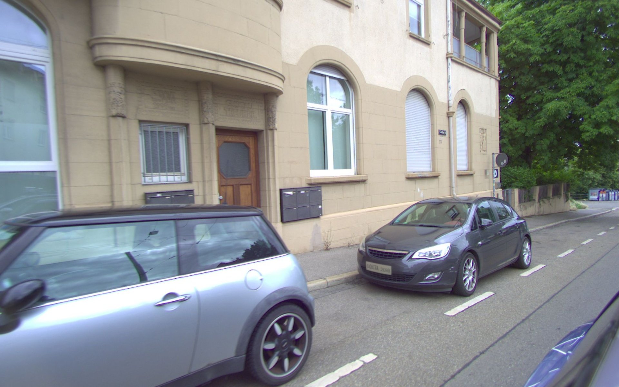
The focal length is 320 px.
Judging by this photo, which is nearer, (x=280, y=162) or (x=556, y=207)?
(x=280, y=162)

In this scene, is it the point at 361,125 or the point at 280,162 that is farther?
the point at 361,125

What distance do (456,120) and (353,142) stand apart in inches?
222

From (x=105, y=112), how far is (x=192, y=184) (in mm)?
1637

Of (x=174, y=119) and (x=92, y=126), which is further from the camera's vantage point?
(x=174, y=119)

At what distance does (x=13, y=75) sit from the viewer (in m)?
4.52

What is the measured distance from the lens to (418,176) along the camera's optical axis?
1030cm

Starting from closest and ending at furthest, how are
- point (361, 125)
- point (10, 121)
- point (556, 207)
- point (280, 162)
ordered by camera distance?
point (10, 121) → point (280, 162) → point (361, 125) → point (556, 207)

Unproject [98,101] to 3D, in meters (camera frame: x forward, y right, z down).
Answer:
(4.65, -3.01, -1.24)

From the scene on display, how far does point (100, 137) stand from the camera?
4673mm

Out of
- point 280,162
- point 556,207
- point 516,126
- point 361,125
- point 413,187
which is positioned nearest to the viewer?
point 280,162

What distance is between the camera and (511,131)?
679 inches

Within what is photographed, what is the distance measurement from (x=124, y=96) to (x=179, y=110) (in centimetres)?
86

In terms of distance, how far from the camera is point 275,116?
6488 millimetres

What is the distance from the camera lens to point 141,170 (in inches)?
198

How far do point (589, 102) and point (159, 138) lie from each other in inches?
846

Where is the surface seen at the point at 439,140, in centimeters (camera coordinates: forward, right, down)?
(1122, 471, -168)

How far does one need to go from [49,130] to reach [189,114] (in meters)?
1.95

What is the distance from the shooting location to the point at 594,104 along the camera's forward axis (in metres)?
17.8

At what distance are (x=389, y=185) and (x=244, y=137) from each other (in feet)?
15.4

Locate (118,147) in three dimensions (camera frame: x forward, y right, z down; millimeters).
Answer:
(4722, -2763, -604)

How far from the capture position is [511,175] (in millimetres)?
17459

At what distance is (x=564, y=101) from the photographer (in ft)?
48.9
